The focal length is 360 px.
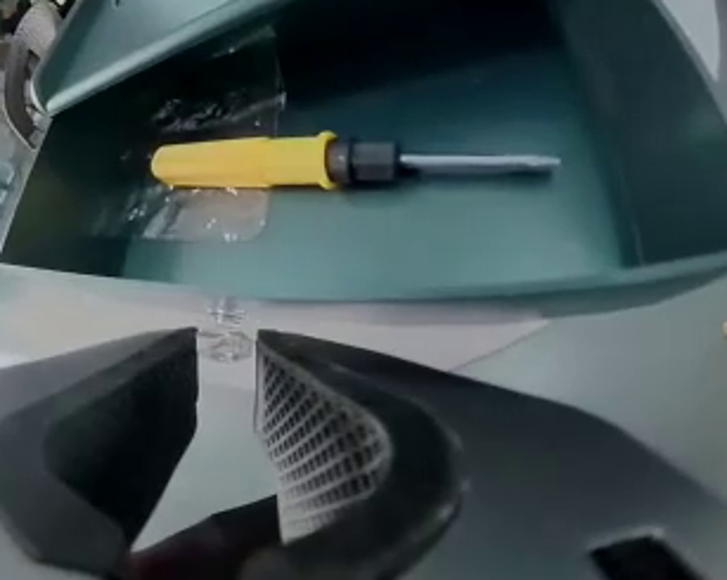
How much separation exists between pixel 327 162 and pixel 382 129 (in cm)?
2.9

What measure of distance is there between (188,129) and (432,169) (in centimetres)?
12.8

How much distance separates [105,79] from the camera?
0.345 ft

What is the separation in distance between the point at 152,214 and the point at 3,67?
1423 mm

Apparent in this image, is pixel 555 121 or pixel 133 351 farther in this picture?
pixel 555 121

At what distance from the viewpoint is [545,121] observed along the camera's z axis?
117 millimetres

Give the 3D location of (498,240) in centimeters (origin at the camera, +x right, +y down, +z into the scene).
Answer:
(4.3, -1.4, 11.8)

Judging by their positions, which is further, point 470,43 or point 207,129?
point 207,129

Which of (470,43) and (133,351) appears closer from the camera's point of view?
(133,351)

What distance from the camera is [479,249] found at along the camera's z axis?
119 millimetres

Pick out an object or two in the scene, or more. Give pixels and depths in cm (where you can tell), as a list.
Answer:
- screwdriver (346, 159): 11.9 cm
- drawer (666, 200)

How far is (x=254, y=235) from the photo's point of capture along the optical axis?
0.139 meters

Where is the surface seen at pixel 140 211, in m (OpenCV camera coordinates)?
(-0.114, -0.035, 0.159)

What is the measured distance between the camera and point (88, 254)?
0.156m

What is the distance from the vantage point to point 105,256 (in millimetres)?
159

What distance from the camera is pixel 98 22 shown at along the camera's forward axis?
0.121 meters

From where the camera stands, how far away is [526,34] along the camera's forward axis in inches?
4.69

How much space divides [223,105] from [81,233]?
10.7 cm
